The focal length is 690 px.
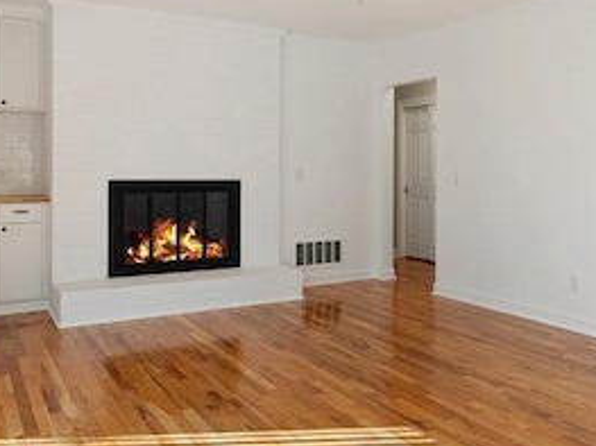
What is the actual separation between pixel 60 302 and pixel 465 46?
4037 millimetres

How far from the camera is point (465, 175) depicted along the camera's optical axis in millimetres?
6298

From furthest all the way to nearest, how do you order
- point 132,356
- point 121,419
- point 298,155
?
point 298,155, point 132,356, point 121,419

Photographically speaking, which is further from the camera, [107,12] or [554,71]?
[107,12]

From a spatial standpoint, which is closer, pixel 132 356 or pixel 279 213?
pixel 132 356

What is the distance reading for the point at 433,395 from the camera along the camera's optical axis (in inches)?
151

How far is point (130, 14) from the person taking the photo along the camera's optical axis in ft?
21.1

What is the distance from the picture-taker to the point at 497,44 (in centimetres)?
579

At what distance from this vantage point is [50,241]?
6.41 meters

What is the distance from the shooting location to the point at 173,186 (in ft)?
22.1

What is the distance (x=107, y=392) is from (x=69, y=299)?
5.98ft

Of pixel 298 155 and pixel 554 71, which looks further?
pixel 298 155

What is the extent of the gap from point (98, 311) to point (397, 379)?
280 centimetres

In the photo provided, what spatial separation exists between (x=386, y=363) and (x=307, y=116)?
3.63m

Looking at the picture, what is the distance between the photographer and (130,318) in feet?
19.9

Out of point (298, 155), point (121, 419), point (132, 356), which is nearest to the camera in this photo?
point (121, 419)

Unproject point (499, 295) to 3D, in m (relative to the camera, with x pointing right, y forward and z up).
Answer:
(1.78, 5.89, -0.64)

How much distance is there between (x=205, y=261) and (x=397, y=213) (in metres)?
3.53

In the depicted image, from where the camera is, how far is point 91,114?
640 centimetres

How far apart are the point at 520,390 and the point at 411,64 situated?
4.18 metres

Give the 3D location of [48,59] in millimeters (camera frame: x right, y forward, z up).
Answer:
(-2085, 6435, 1436)

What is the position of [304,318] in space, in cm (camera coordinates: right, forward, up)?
(10, 590, -77)

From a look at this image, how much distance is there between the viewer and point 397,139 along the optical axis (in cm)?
944
